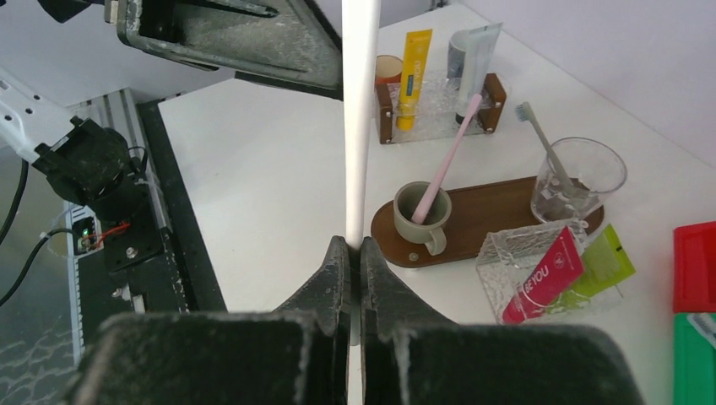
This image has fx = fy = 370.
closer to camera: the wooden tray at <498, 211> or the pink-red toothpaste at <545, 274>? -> The pink-red toothpaste.
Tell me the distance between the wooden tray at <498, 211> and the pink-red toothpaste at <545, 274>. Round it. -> 15 cm.
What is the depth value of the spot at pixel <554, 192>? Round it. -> 41 cm.
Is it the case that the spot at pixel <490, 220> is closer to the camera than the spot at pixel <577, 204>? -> No.
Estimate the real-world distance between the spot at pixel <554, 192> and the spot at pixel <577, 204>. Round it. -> 3 cm.
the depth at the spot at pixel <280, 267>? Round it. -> 47 cm.
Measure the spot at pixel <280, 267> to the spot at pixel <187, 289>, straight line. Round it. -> 12 cm.
